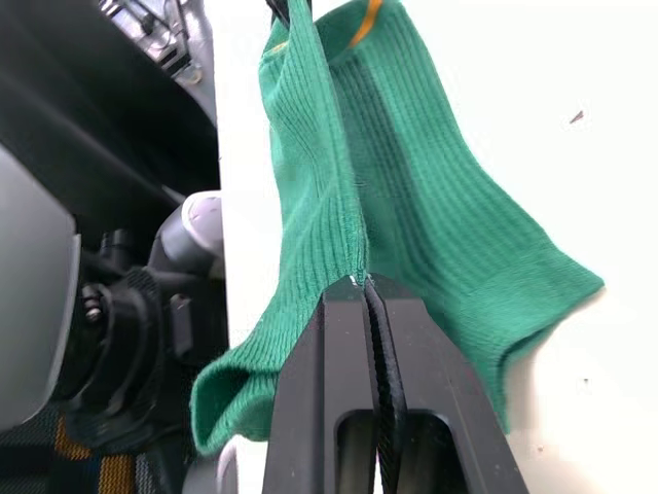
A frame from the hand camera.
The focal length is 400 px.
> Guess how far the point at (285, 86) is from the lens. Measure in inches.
6.7 inches
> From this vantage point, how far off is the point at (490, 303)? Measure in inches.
5.1 inches
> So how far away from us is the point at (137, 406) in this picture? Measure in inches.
10.5 inches
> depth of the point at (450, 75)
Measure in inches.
6.7 inches
